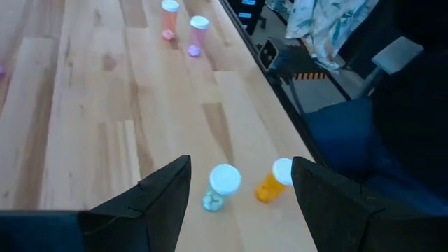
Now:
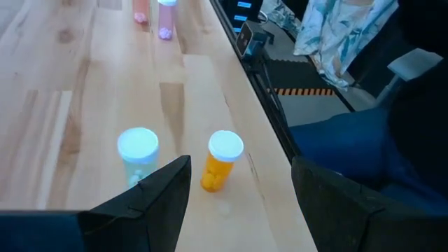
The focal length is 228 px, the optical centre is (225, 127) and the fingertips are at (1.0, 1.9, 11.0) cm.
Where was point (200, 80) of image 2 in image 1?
[234, 97]
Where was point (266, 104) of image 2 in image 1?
[293, 116]
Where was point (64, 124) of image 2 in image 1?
[136, 152]
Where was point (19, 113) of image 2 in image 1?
[98, 145]
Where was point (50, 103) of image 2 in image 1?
[118, 134]
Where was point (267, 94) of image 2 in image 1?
[291, 105]
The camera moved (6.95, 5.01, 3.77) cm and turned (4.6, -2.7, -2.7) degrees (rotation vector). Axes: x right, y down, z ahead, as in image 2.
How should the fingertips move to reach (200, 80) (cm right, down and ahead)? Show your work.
Match in image 1: (234, 97)
Lens distortion: small
Without the rotation = (234, 97) rotated by (-4.6, 2.7, 2.7) degrees = (246, 116)
Disparity in x = 246 - 200 = 46 px
Pixels from centre = 246 - 225 = 21 px
Depth = (focal length * move right - pixels from centre * move ahead) / disparity = (228 * 6.95 - 21 * 3.77) / 46 = (1584.6 - 79.17) / 46 = 1505.43 / 46 = 32.7 cm
Right of the camera = (x - centre x) * depth / focal length = (200 - 225) * 32.7 / 228 = -3.6 cm
Down from the camera = (y - centre y) * depth / focal length = (80 - 127) * 32.7 / 228 = -6.7 cm
From the fingertips = (right, down, depth) - fingertips = (-3.6, -6.7, 32.7) - (1.0, 1.9, 11.0) = (-4.6, -8.6, 21.7) cm
Would the fingertips close on that exact spot? no
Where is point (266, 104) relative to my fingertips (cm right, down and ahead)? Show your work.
Match in image 1: (293, 116)
Lens distortion: small
Without the rotation = (293, 116) rotated by (-4.6, 2.7, 2.7) degrees = (305, 138)
Disparity in x = 305 - 266 = 39 px
Pixels from centre = 305 - 225 = 80 px
Depth = (focal length * move right - pixels from centre * move ahead) / disparity = (228 * 6.95 - 80 * 3.77) / 39 = (1584.6 - 301.6) / 39 = 1283 / 39 = 32.9 cm
Right of the camera = (x - centre x) * depth / focal length = (266 - 225) * 32.9 / 228 = 5.9 cm
Down from the camera = (y - centre y) * depth / focal length = (104 - 127) * 32.9 / 228 = -3.3 cm
From the fingertips = (right, down, depth) - fingertips = (5.9, -3.3, 32.9) - (1.0, 1.9, 11.0) = (4.9, -5.2, 21.9) cm
Would the fingertips close on that exact spot? no
